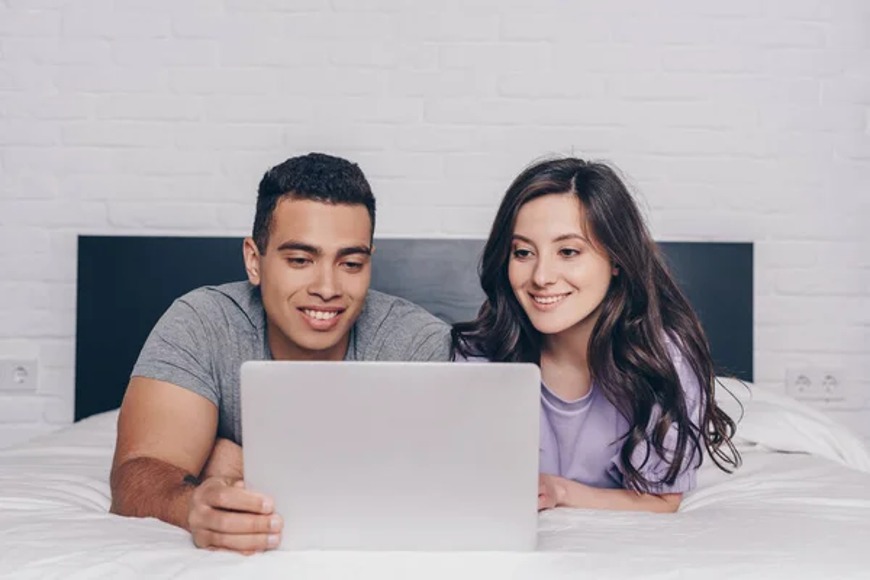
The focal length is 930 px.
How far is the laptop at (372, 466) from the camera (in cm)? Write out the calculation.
Edges: (242, 451), (538, 451)
True span ≈ 31.6 cm
Span in pixels = 538 - 242 = 296 px
Depth = focal length * true span / span in pixels = 930 * 31.6 / 296 = 99.3 cm
